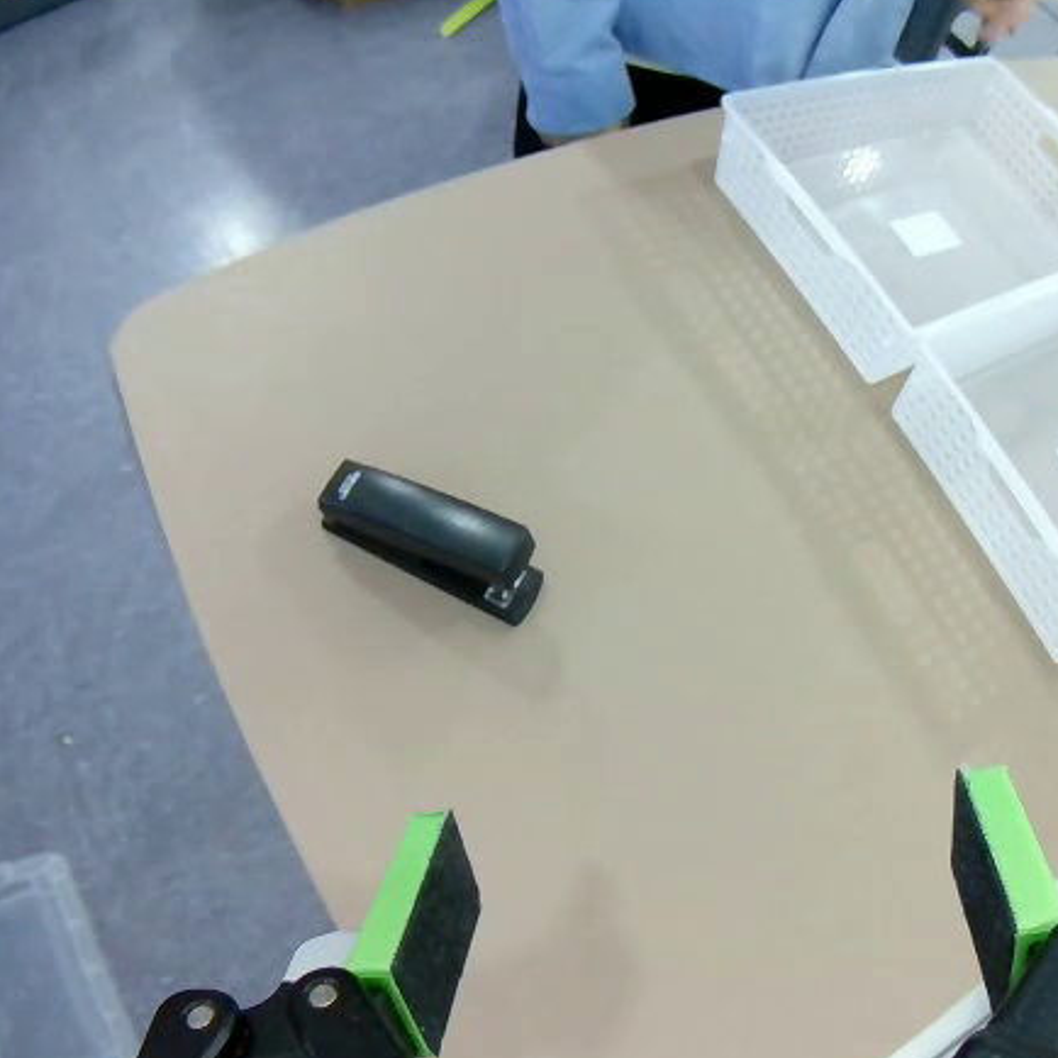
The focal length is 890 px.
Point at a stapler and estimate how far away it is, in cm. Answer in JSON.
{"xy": [432, 542], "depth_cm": 40.7}
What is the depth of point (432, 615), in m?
0.45
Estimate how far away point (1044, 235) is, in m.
0.64
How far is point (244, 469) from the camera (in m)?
0.46
